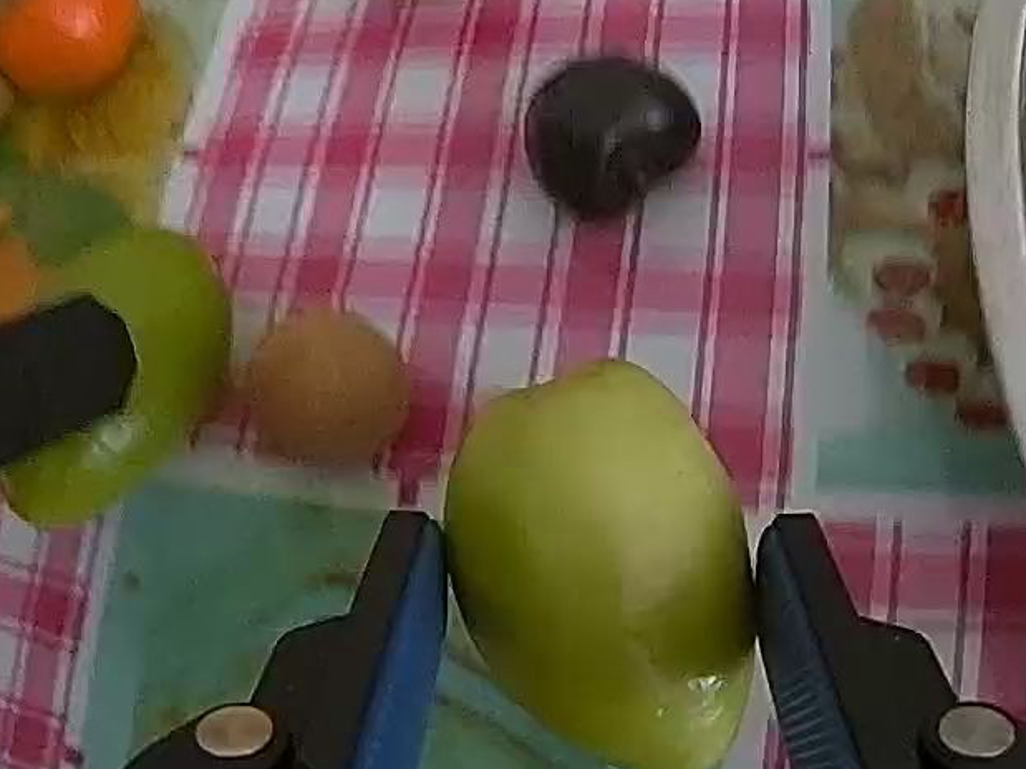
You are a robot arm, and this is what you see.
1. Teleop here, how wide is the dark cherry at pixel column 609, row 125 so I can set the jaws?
roughly 0.027 m
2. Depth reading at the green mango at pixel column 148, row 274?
Looks like 0.160 m.
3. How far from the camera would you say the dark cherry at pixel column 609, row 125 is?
Looks like 0.161 m.
